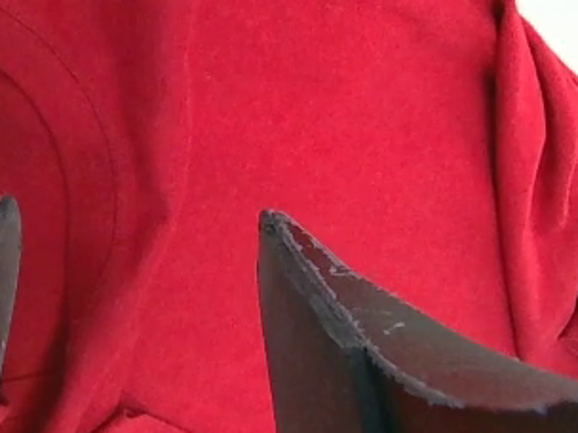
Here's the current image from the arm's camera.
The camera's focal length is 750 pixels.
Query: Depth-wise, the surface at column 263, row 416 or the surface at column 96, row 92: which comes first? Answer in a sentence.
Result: The surface at column 96, row 92 is closer to the camera.
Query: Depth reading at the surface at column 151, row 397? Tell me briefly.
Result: Close to 34.0 cm.
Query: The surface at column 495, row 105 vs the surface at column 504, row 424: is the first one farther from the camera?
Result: yes
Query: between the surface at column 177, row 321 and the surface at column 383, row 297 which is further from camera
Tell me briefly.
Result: The surface at column 177, row 321.
